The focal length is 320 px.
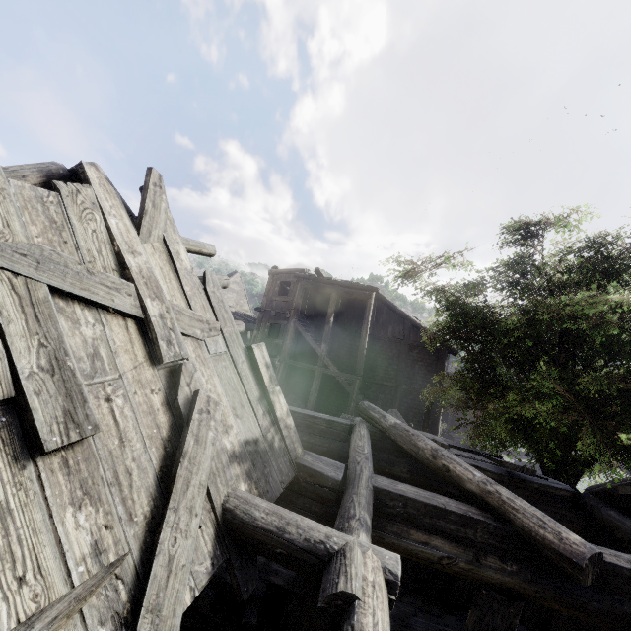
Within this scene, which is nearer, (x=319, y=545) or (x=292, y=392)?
(x=319, y=545)

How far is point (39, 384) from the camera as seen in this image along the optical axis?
226 centimetres

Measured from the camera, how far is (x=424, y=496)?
4.58m

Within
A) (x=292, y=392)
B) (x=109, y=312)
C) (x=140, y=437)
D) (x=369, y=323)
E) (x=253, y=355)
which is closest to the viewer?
(x=140, y=437)

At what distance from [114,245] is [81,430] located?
6.72ft

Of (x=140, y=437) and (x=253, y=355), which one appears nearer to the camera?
(x=140, y=437)

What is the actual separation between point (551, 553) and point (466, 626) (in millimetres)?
1839

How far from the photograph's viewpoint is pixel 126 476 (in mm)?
2594

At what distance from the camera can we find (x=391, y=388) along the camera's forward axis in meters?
20.3

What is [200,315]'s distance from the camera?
4.16 metres

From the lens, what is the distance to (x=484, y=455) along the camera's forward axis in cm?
762

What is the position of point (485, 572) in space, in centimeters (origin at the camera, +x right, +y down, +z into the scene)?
(227, 342, 420)

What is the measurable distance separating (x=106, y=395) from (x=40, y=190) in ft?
6.89

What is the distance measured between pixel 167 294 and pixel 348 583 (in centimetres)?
347

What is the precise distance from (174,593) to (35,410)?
1.73m

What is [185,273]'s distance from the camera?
4.32 metres

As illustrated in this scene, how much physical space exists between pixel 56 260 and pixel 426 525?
17.6 feet

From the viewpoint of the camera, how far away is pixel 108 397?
275cm

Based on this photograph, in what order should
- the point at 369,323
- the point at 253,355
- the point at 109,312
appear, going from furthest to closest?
1. the point at 369,323
2. the point at 253,355
3. the point at 109,312

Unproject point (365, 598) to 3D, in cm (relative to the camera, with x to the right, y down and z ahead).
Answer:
(38, 219, 243)

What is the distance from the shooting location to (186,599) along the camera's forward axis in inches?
102

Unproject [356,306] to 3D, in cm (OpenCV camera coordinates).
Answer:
(280, -64, 2159)

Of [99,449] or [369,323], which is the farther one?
[369,323]
